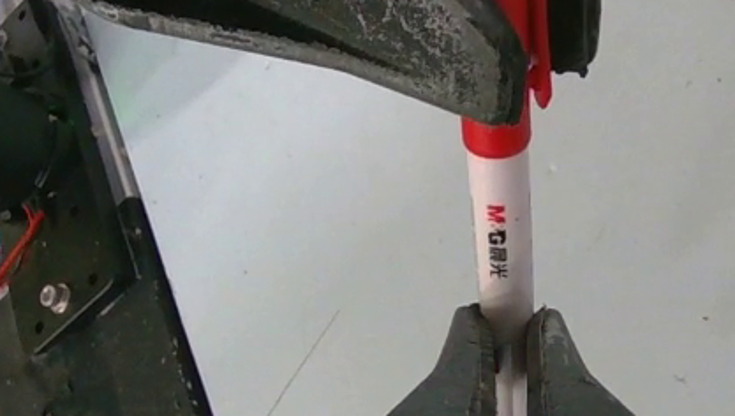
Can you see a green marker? No
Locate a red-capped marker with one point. (501,226)
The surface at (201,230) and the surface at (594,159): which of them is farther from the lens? The surface at (201,230)
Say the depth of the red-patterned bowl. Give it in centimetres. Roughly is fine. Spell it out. Not in frame
